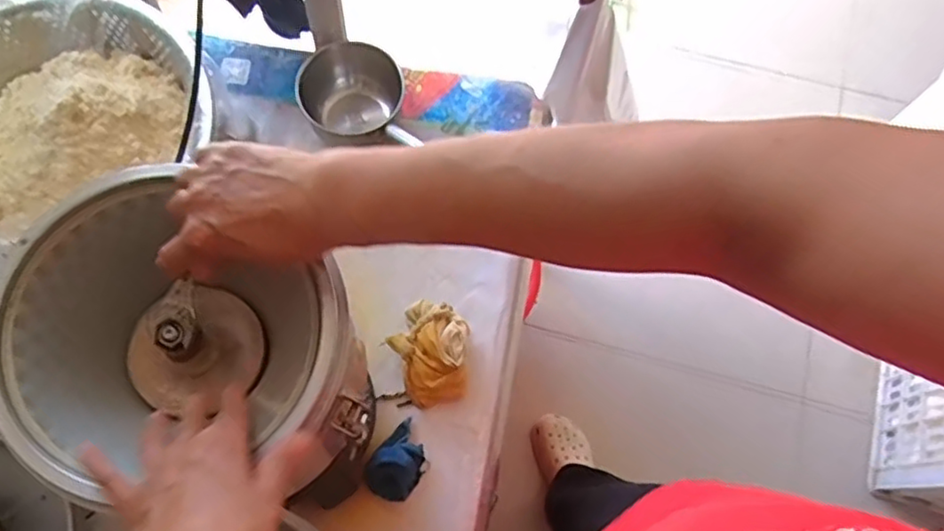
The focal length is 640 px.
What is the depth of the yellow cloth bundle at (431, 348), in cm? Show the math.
Opposite edges: (422, 299), (422, 409)
Physical size ≈ 14.1 cm
Apparent size = 409 - 299 = 110 px
Depth = focal length × physical size / apparent size = 640 × 14.1 / 110 = 82.0 cm
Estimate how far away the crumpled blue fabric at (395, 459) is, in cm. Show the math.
Opposite edges: (412, 420), (366, 484)
Physical size ≈ 10.0 cm
Apparent size = √((412 - 366)² + (484 - 420)²) = 79 px
Depth = focal length × physical size / apparent size = 640 × 10.0 / 79 = 81.0 cm
